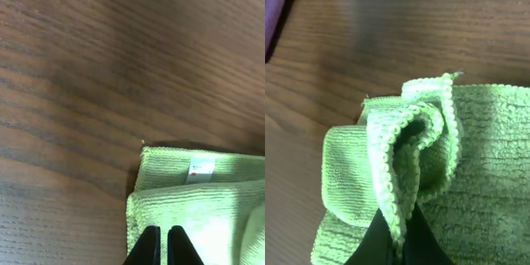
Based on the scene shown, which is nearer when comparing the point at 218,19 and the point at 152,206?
the point at 152,206

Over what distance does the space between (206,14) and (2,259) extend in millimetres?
210

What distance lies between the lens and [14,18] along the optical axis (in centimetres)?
16.6

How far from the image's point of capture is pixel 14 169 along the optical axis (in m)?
0.166

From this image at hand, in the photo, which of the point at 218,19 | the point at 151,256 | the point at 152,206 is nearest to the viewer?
the point at 151,256

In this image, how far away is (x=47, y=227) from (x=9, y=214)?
22mm

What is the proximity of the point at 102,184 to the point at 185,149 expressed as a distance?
6.4 centimetres

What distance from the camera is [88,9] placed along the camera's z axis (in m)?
0.179

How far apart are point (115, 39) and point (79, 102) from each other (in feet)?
0.156

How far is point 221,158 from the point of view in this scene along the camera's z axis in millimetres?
206

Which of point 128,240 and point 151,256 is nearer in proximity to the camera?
point 151,256

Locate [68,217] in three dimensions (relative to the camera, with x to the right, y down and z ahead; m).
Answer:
(-0.039, 0.052, 0.175)

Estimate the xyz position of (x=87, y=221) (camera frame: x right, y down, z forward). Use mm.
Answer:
(-28, 56, 179)

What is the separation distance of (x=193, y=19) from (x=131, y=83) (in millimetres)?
70

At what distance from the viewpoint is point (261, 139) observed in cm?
22.4

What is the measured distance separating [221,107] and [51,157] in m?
0.127

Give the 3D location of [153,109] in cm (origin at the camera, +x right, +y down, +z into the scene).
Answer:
(1.5, -1.6, 19.3)

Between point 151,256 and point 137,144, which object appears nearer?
point 151,256

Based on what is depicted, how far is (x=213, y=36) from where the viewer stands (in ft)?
0.685

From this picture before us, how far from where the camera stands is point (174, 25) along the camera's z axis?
0.198 metres

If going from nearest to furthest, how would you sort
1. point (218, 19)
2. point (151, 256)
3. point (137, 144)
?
1. point (151, 256)
2. point (137, 144)
3. point (218, 19)

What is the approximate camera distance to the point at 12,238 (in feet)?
0.541

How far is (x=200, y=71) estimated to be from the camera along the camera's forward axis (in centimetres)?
20.5
